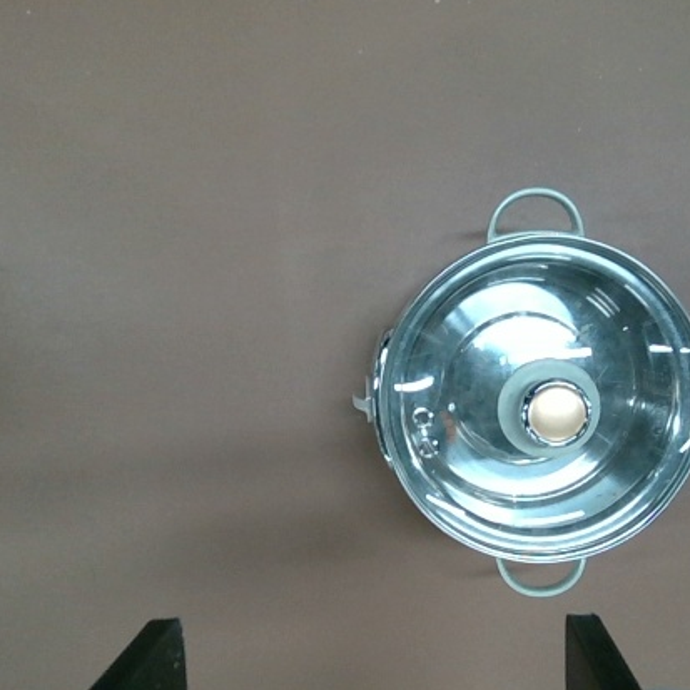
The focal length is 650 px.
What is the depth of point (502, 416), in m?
0.45
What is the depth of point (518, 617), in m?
0.63
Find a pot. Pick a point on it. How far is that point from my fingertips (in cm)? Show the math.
Where the fingertips would meet: at (375, 627), depth ≈ 16.4 cm
Pot: at (535, 401), depth ≈ 43.3 cm
Forward = object depth − fingertip depth = 43.3 − 16.4 = 26.9 cm
Right of the fingertips ≈ 8.9 cm
Down from the fingertips ≈ -5.3 cm
Total distance = √(forward² + right² + down²) = √(26.9² + 8.9² + (-5.3)²) = 28.8 cm
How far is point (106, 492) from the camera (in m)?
0.62
